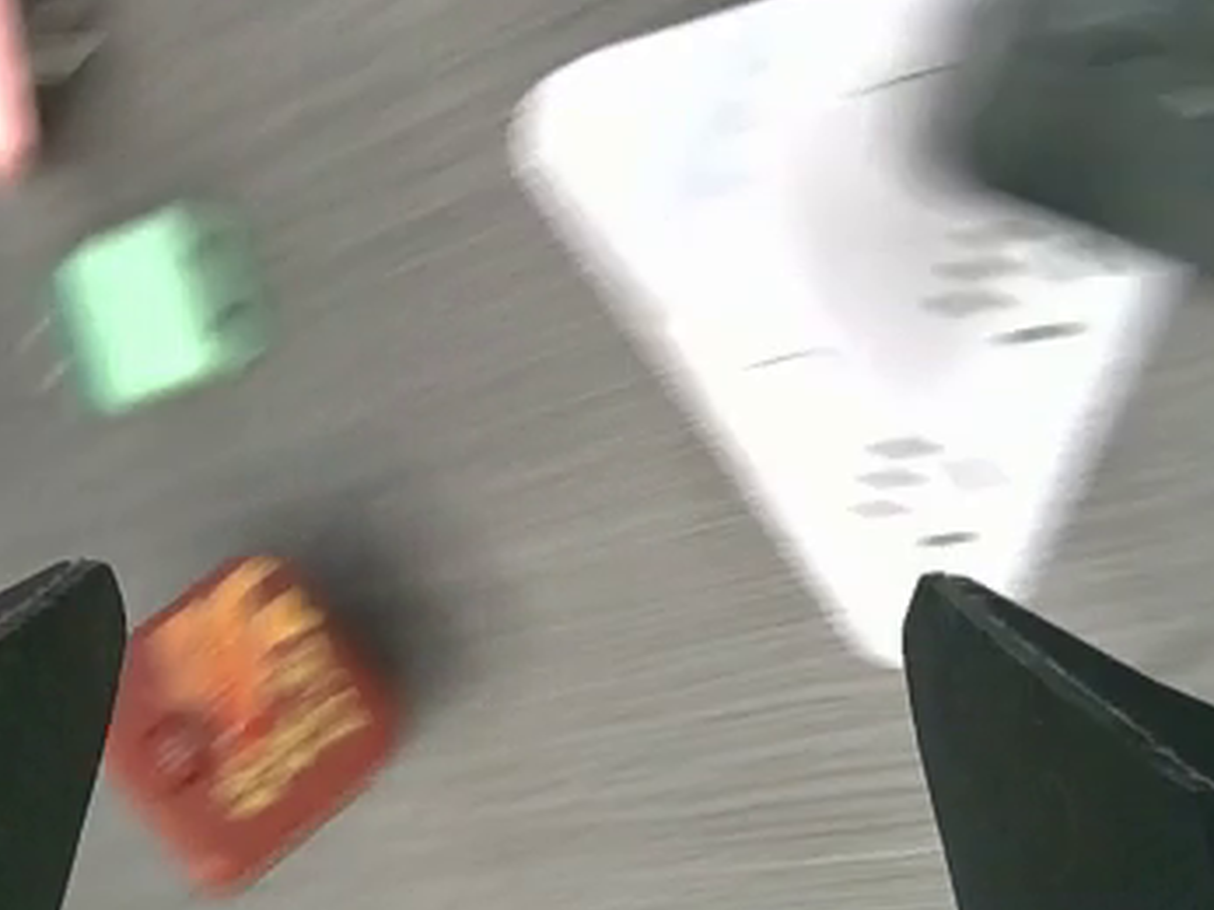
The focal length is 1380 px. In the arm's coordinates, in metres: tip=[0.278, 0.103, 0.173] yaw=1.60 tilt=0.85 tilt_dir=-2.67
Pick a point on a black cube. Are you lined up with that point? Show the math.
Black cube: pixel (1212, 40)
Going straight down, the gripper lands at: (792, 466)
Gap right in the image ~ 0.066 m
Gap up in the image ~ 0.066 m
Image right, in the arm's axes = (cos(yaw), sin(yaw)) = (cos(1.60), sin(1.60)) = (-0.029, 1.000)
Image up, in the arm's axes = (-sin(yaw), cos(yaw)) = (-1.000, -0.029)
Move = gap right * image right + gap up * image up = 0.066 * (-0.029, 1.000) + 0.066 * (-1.000, -0.029) = (-0.068, 0.064) m
Goal = tip + move = (0.278, 0.103) + (-0.068, 0.064) = (0.210, 0.167) m
Distance to move = sqrt((-0.068)**2 + 0.064**2) = 0.093 m
Lined up (within 0.02 m)? 0.093 >= 0.02, so no
